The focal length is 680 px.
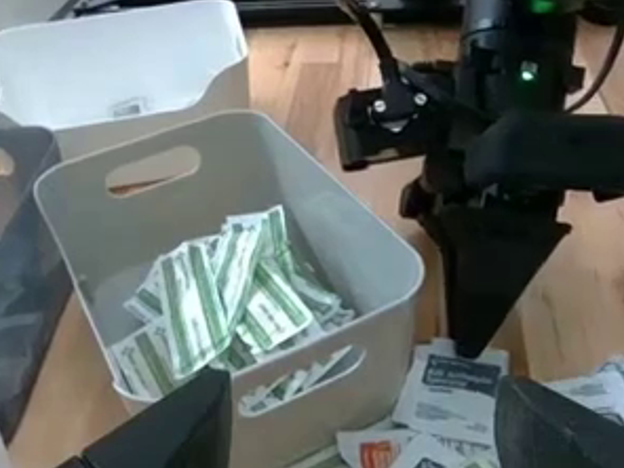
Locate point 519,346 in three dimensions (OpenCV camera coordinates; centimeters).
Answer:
(10.9, 6.0, 35.4)

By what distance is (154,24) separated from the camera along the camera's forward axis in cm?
57.2

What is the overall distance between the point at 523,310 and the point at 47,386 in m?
0.264

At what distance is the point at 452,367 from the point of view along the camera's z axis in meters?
0.340

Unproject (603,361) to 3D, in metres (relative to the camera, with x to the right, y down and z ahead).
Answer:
(0.148, 0.065, 0.340)

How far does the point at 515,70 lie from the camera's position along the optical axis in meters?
0.317

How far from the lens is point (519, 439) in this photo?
9.4cm

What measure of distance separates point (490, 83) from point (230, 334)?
0.169 m

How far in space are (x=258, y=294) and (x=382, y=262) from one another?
6.6cm

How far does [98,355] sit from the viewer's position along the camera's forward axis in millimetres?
379

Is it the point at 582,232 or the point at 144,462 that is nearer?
the point at 144,462

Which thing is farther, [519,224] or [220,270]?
[220,270]

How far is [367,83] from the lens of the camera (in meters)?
0.616

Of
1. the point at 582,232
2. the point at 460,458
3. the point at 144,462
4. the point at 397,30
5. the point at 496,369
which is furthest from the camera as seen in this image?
the point at 397,30

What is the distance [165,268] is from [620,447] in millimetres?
327

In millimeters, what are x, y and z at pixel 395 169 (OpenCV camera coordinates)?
(60, -45, 501)

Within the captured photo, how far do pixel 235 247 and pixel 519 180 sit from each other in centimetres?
16.8

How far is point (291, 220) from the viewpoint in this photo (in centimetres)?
41.6

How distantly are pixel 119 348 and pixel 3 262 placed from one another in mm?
72

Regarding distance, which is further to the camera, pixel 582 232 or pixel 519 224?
pixel 582 232

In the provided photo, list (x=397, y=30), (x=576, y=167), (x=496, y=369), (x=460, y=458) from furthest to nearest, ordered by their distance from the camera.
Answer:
1. (x=397, y=30)
2. (x=496, y=369)
3. (x=460, y=458)
4. (x=576, y=167)

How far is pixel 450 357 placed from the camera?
34.6 centimetres

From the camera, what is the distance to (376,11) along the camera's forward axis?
2.294ft
